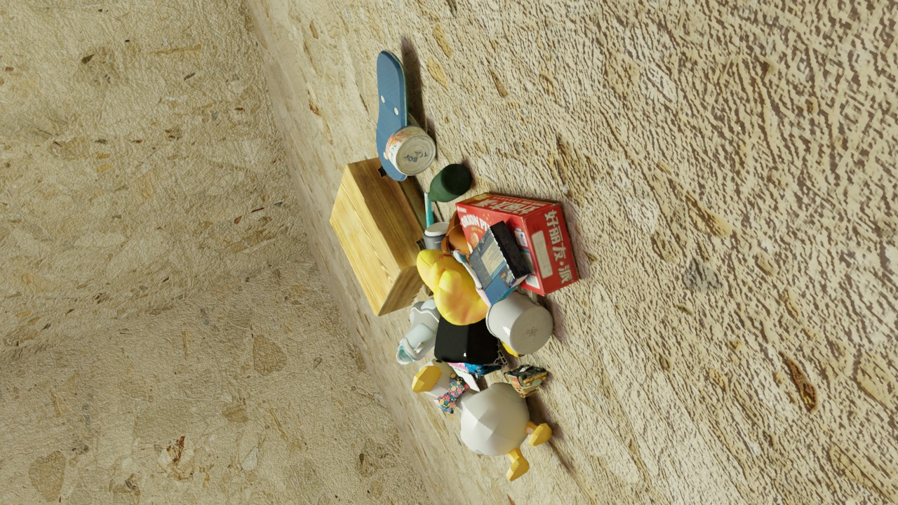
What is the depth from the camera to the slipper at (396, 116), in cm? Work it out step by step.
Opposite edges: (392, 53), (392, 179)
Actual size parallel to the image plane: about 23.9 cm
Size in pixels = 179 - 53 = 126 px
Focal length: about 640 px
Distance from the camera = focal length * actual size / size in pixels = 640 * 23.9 / 126 = 121.4 cm
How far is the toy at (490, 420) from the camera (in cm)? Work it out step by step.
Opposite edges: (424, 365), (529, 469)
Actual size parallel to the image plane: about 27.6 cm
Size in pixels = sqrt((529 - 424)^2 + (469 - 365)^2) = 148 px
Distance from the camera = focal length * actual size / size in pixels = 640 * 27.6 / 148 = 119.4 cm
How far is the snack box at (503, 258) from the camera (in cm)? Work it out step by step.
Opposite edges: (484, 233), (514, 290)
Actual size parallel to the image plane: about 9.0 cm
Size in pixels = sqrt((514 - 484)^2 + (290 - 233)^2) = 64 px
Distance from the camera = focal length * actual size / size in pixels = 640 * 9.0 / 64 = 90.0 cm
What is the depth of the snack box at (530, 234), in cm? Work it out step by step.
Opposite edges: (455, 204), (577, 280)
Actual size parallel to the image plane: about 20.9 cm
Size in pixels = sqrt((577 - 455)^2 + (280 - 204)^2) = 144 px
Distance from the camera = focal length * actual size / size in pixels = 640 * 20.9 / 144 = 92.9 cm
